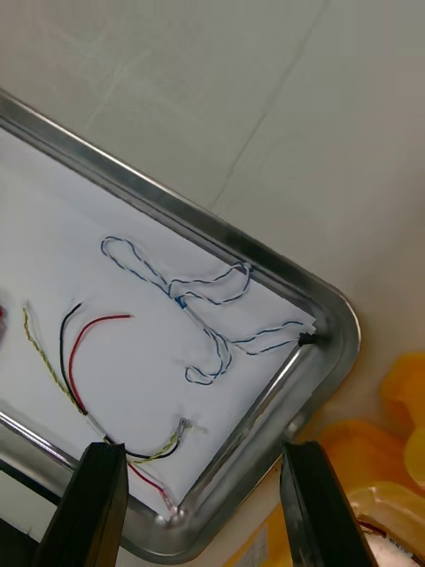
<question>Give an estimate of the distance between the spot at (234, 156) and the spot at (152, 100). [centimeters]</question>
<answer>6.2</answer>
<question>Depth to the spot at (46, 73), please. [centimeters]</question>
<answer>22.4</answer>
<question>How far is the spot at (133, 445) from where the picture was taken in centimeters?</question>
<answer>27.9</answer>
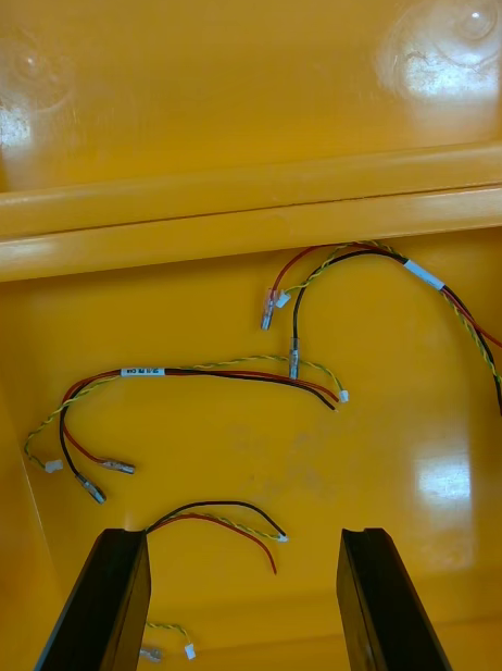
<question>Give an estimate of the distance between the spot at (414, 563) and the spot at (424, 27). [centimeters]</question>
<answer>30.5</answer>
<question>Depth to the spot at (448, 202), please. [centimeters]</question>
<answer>15.8</answer>
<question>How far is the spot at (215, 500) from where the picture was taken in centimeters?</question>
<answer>25.8</answer>
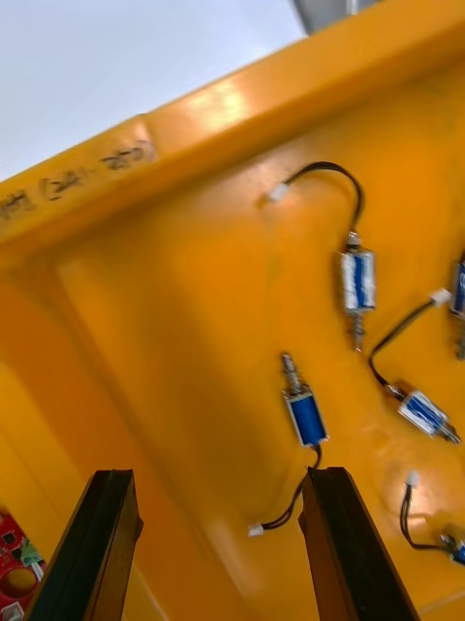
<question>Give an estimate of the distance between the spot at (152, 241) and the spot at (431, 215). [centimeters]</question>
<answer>14.2</answer>
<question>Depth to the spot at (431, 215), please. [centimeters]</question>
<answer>19.4</answer>
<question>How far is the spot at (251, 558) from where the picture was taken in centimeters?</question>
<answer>22.9</answer>
